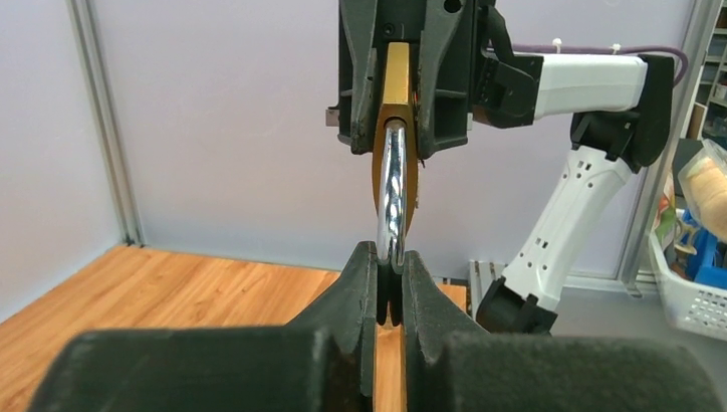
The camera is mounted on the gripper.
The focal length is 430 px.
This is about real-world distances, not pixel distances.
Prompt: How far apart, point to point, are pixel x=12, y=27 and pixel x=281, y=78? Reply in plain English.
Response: Measured in 3D, the distance from pixel x=12, y=27 to pixel x=281, y=78 is 15.9 in.

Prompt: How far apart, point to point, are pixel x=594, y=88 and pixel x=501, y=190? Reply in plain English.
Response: Measured in 3D, the distance from pixel x=594, y=88 to pixel x=501, y=190 is 16.0 in.

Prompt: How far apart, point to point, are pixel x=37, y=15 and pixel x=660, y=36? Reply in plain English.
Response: Measured in 3D, the distance from pixel x=37, y=15 to pixel x=660, y=36 is 38.9 in.

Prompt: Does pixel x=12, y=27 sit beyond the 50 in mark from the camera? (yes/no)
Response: no

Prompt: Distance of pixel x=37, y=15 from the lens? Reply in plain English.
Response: Pixel x=37, y=15 lies at roughly 28.7 in from the camera.

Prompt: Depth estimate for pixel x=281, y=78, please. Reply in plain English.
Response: Seen from the camera, pixel x=281, y=78 lies at a depth of 30.9 in.

